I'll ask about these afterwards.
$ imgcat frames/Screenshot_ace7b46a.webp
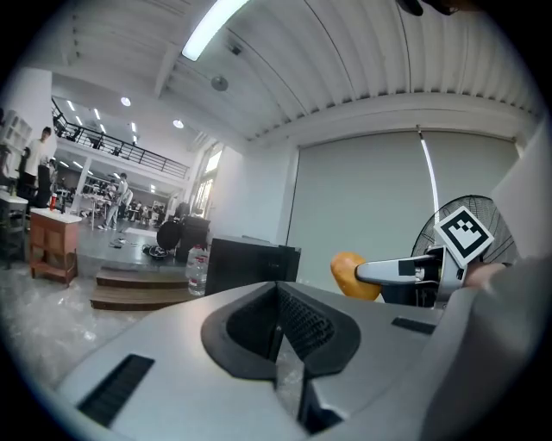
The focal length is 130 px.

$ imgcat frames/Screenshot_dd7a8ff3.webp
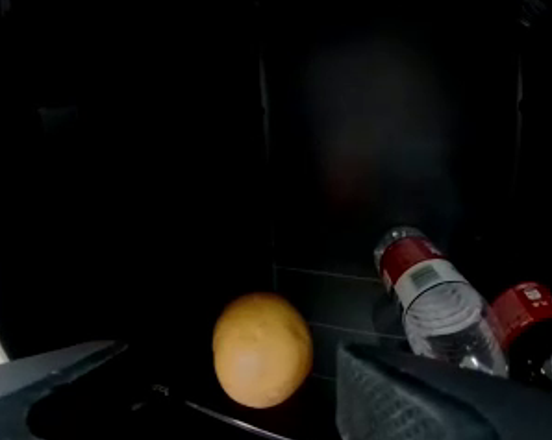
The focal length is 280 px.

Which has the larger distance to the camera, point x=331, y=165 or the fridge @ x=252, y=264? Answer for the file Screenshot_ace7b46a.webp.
Point x=331, y=165
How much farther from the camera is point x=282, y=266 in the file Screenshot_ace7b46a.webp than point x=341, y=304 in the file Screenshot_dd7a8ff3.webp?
288 mm
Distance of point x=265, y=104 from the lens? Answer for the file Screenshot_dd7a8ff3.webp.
Around 328 mm
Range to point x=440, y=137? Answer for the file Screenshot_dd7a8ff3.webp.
Around 284 mm
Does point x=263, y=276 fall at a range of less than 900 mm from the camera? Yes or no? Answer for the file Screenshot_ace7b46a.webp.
Yes
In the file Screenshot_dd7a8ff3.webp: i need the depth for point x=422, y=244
Around 276 mm
